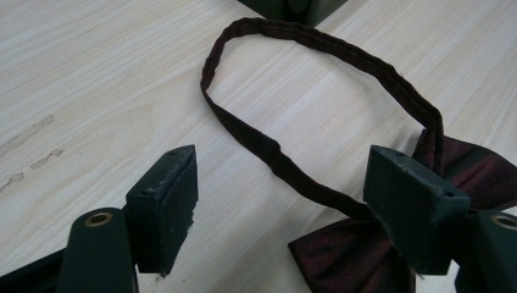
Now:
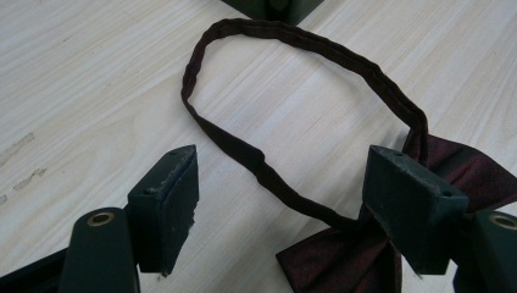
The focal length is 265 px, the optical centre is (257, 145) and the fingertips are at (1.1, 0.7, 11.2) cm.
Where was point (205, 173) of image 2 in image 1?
[219, 162]
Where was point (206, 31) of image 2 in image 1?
[227, 28]
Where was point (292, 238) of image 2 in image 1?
[305, 227]
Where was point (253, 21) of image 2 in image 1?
[272, 21]
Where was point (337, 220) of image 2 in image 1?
[354, 208]
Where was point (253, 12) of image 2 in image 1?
[271, 14]
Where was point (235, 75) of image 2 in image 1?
[253, 71]
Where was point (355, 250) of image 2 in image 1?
[369, 242]
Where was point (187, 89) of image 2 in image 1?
[206, 81]
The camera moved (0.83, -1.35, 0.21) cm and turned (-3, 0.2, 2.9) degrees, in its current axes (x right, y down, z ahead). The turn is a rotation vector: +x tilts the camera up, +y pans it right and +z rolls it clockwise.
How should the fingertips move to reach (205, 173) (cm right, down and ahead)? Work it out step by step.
Same point in image 1: (219, 162)
Lens distortion: small
With the camera's turn undone = (219, 162) rotated by (3, -0.2, -2.9) degrees = (219, 150)
Parallax in y = 150 − 173 = -23 px
Pixels from centre = 150 − 145 = 5 px
Depth = (focal length × move down − pixels from centre × move ahead) / parallax = (265 × (-1.35) − 5 × 0.21) / (-23) = (-357.75 − 1.05) / (-23) = -358.8 / (-23) = 15.6 cm
Right of the camera = (x − centre x) × depth / focal length = (205 − 257) × 15.6 / 265 = -3.1 cm
Down from the camera = (y − centre y) × depth / focal length = (173 − 145) × 15.6 / 265 = 1.6 cm
Offset = (right, down, depth) − fingertips = (-3.1, 1.6, 15.6) − (1.1, 0.7, 11.2) = (-4.2, 0.9, 4.4) cm
Would closing now pinch that exact spot? no
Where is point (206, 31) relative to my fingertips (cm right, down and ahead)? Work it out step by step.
Same point in image 1: (227, 28)
Lens distortion: small
With the camera's turn undone = (227, 28) rotated by (3, -0.2, -2.9) degrees = (219, 13)
Parallax in y = 13 − 31 = -18 px
Pixels from centre = 13 − 145 = -132 px
Depth = (focal length × move down − pixels from centre × move ahead) / parallax = (265 × (-1.35) − (-132) × 0.21) / (-18) = (-357.75 − (-27.72)) / (-18) = -330.03 / (-18) = 18.3 cm
Right of the camera = (x − centre x) × depth / focal length = (206 − 257) × 18.3 / 265 = -3.5 cm
Down from the camera = (y − centre y) × depth / focal length = (31 − 145) × 18.3 / 265 = -7.9 cm
Offset = (right, down, depth) − fingertips = (-3.5, -7.9, 18.3) − (1.1, 0.7, 11.2) = (-4.6, -8.6, 7.1) cm
Would closing now pinch that exact spot? no
